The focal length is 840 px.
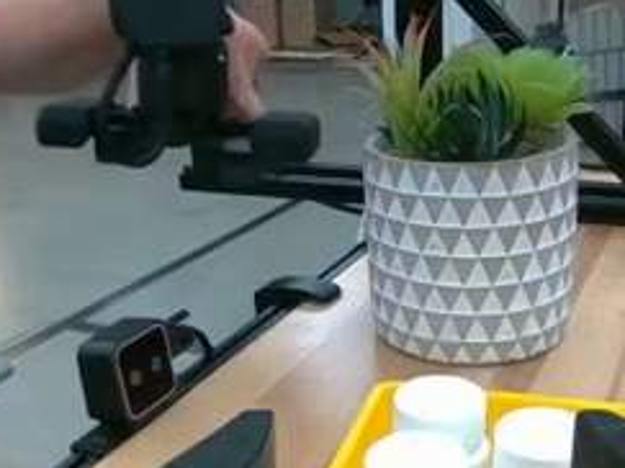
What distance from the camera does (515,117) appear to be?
0.476 meters

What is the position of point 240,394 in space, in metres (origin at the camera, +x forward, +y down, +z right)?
(0.481, 0.093, -0.041)

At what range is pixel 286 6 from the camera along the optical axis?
475.2cm

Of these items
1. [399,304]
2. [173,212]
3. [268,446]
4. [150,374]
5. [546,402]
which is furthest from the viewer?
[173,212]

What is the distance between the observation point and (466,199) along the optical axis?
1.525ft

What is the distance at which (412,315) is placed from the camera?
502 millimetres

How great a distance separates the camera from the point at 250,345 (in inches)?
21.38

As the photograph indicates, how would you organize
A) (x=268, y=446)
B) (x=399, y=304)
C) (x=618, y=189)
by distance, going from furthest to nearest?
(x=618, y=189)
(x=399, y=304)
(x=268, y=446)

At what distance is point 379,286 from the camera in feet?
1.718

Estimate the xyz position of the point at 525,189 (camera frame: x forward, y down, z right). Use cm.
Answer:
(46.6, -2.4, 11.9)

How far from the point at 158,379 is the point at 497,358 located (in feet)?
0.651

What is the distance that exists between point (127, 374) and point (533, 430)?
0.228 m

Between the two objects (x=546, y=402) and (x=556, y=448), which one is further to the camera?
(x=546, y=402)

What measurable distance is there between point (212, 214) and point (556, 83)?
2820mm

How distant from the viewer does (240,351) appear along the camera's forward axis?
540 mm

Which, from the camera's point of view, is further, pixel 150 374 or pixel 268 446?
pixel 150 374

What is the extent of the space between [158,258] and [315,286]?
2.285 m

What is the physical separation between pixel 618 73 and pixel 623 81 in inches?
1.39

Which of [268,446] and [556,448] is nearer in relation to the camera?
[268,446]

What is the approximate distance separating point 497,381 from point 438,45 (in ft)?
1.170

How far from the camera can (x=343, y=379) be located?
49.1cm

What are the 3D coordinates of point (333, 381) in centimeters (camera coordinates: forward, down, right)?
(48.8, 8.7, 1.3)

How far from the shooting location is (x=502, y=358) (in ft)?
1.621
